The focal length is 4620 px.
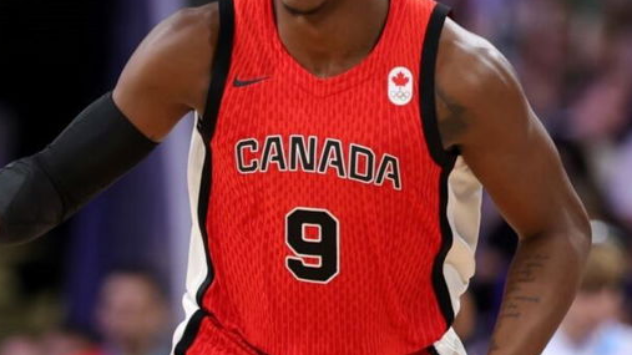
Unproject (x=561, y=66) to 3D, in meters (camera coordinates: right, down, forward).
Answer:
(1.27, -0.58, 24.04)

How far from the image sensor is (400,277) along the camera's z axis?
415 inches

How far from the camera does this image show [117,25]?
1178 inches

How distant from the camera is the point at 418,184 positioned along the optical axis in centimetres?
1041

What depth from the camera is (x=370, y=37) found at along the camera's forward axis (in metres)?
10.5

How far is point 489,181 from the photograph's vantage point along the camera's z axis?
34.4ft

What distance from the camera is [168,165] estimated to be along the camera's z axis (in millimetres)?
24394

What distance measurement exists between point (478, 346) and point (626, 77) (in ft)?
11.7

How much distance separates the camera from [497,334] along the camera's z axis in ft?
34.2

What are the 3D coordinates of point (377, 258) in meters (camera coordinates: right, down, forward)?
(0.14, 0.18, 10.43)

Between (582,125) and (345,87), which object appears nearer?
(345,87)

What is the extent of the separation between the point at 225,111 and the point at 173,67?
6.8 inches

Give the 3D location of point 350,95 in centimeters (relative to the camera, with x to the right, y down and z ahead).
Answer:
(8, -18, 1036)

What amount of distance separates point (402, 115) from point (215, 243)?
64 centimetres

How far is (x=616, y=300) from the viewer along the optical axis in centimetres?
1712

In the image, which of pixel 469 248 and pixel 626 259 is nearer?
pixel 469 248

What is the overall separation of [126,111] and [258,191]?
451 mm

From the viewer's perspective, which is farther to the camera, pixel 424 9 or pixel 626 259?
pixel 626 259

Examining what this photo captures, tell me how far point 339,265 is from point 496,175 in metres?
0.41

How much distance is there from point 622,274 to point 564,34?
6.09 metres

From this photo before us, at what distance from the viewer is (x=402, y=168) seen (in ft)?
34.0
